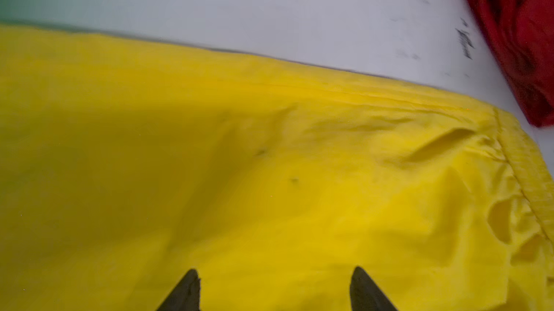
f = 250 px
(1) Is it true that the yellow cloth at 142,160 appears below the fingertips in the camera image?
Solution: no
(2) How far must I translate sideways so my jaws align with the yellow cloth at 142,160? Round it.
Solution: 0.10 m left
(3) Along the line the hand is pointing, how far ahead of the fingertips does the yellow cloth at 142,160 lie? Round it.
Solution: 0.11 m
